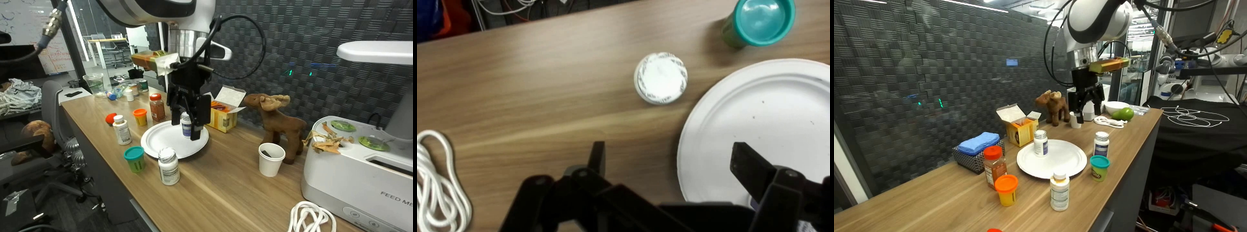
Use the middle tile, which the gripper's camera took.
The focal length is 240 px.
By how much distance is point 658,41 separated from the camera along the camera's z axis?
10.40 inches

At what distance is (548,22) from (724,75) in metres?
0.206

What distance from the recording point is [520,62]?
10.83 inches

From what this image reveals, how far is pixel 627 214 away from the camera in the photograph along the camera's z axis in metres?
0.082

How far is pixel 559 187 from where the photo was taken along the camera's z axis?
111mm

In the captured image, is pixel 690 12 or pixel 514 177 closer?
pixel 690 12

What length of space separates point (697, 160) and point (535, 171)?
0.647 feet

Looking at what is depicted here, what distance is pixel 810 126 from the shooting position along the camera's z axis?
0.264 meters

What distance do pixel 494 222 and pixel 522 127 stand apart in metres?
0.132

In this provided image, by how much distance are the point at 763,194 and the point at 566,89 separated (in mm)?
220

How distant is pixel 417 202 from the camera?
0.296 meters

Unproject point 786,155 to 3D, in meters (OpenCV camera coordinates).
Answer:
(0.186, 0.044, 0.273)

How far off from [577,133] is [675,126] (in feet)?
0.382

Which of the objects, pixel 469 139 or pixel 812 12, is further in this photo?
pixel 469 139

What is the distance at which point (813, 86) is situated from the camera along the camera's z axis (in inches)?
9.62

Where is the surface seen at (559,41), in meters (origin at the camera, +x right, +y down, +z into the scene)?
(-0.074, -0.086, 0.270)

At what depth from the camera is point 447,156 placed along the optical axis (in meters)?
0.289

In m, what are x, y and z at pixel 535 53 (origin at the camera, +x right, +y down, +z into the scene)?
(-0.102, -0.074, 0.273)

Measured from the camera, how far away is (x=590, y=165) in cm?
12.6

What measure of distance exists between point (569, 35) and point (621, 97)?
0.302ft
